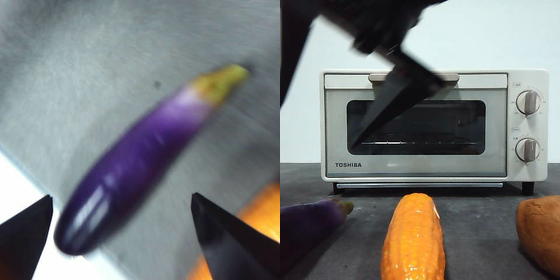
From the fingertips, the distance to the eggplant at (140,160) comes to 82 mm.
